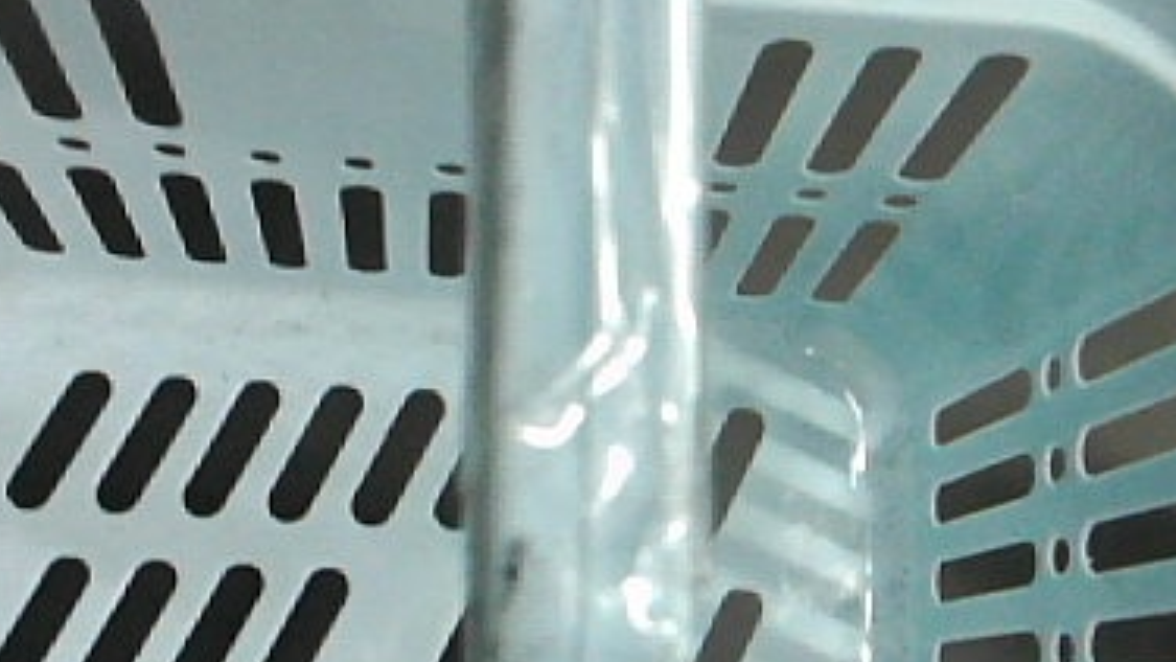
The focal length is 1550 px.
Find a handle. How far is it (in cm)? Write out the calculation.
Position in the image: (588, 503)
Opposite edges: (468, 470), (700, 470)
Apparent span = 700 − 468 = 232 px
Actual span ≈ 1.3 cm
Depth = focal length × actual span ÷ apparent span = 1550 × 1.3 ÷ 232 = 8.7 cm
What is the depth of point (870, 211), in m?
0.277
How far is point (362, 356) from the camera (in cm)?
34.0
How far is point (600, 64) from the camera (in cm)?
9.1
